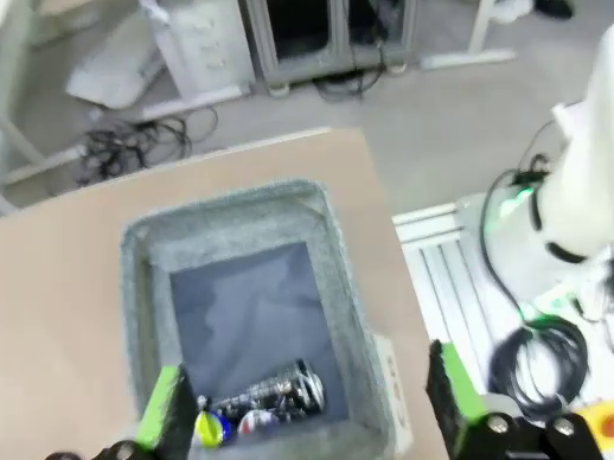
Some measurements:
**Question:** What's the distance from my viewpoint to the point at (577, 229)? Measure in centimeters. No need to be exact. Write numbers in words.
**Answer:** Forty centimetres.

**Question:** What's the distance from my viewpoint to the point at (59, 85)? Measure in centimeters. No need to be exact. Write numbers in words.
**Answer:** One hundred ninety-two centimetres.

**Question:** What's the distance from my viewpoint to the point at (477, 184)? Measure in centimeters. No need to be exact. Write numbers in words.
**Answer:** One hundred fifty centimetres.

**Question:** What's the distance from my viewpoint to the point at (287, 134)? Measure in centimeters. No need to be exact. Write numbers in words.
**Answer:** One hundred sixty-five centimetres.

